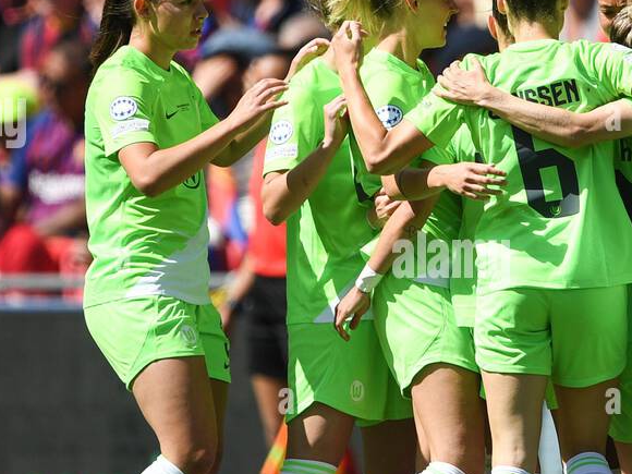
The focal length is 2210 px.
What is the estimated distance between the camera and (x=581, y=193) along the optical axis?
258 inches

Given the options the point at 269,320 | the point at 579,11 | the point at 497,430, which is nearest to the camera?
the point at 497,430

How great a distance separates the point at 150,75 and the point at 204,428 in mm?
1132

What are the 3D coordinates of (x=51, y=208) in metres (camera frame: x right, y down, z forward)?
(-1.71, -0.18, 14.47)

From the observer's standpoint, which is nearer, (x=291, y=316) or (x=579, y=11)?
(x=291, y=316)

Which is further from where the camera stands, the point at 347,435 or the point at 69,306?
the point at 69,306

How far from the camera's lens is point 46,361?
11.8m

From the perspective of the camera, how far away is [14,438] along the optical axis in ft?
38.5

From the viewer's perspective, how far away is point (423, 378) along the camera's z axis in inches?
262

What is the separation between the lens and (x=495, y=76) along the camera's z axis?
6.65 m

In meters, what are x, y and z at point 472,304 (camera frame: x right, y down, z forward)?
(0.47, 0.20, 6.67)

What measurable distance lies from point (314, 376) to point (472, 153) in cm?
87

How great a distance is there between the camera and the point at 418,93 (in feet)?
22.7

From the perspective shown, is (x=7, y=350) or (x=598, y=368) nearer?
(x=598, y=368)

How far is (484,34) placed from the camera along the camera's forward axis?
12.9 metres

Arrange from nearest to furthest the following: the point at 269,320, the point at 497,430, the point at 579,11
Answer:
the point at 497,430
the point at 269,320
the point at 579,11

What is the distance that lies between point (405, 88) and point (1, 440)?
545 cm

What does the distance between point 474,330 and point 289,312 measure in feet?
2.32

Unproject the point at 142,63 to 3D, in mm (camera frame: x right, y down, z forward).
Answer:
(-549, -548, 7077)

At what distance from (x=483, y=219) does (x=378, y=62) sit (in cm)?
65

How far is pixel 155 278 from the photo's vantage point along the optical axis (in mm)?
6918

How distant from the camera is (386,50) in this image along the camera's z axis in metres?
7.02

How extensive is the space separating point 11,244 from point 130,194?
6.17m
